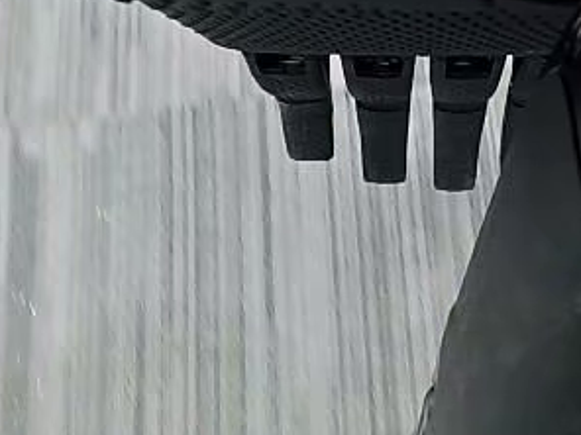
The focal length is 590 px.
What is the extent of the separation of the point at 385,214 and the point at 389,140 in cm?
43.2

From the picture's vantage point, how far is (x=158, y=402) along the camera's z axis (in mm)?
622

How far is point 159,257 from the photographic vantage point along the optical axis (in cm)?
64.1

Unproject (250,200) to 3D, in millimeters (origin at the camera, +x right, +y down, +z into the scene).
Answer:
(-38, -18, 623)

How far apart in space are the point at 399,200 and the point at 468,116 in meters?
0.450

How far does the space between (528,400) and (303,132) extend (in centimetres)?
10.0

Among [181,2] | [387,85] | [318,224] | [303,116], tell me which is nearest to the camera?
[181,2]

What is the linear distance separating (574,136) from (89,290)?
0.638 m

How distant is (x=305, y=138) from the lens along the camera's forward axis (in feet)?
0.520

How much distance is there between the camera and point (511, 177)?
0.067 m

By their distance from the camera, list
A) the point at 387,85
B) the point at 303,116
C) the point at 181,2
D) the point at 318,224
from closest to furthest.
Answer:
the point at 181,2 → the point at 387,85 → the point at 303,116 → the point at 318,224

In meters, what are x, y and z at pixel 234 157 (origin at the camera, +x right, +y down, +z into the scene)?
(-0.055, -0.062, 0.632)

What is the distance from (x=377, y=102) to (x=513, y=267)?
7.6 cm

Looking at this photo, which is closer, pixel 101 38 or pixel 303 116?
pixel 303 116

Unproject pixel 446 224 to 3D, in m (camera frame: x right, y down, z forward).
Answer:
(0.150, 0.008, 0.565)

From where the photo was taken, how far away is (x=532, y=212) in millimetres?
63

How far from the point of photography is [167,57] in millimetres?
666

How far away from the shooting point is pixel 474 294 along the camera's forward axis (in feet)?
0.250

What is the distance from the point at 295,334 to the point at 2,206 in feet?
1.053

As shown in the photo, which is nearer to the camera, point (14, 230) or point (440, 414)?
point (440, 414)

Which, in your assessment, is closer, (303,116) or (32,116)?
(303,116)

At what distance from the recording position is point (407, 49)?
0.086m

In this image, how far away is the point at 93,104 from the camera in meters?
0.680
